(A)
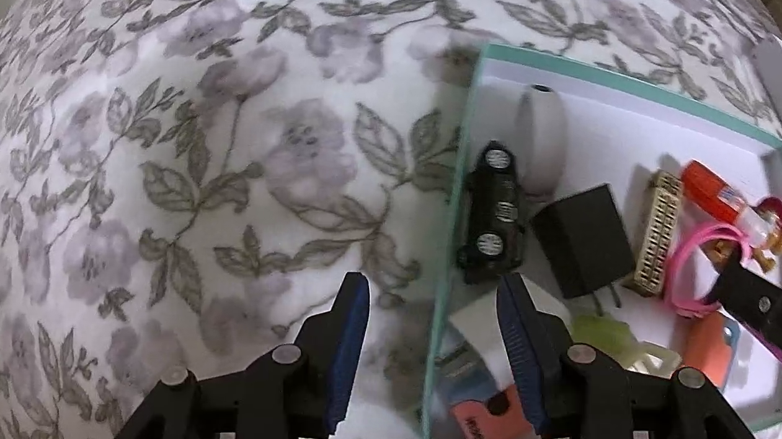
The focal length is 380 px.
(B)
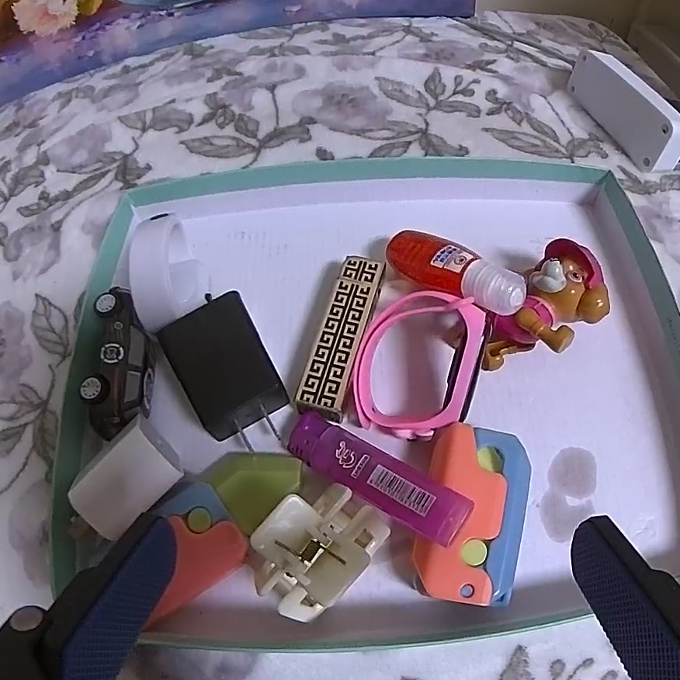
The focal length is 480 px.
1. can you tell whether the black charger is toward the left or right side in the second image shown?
left
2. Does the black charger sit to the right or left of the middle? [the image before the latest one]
right
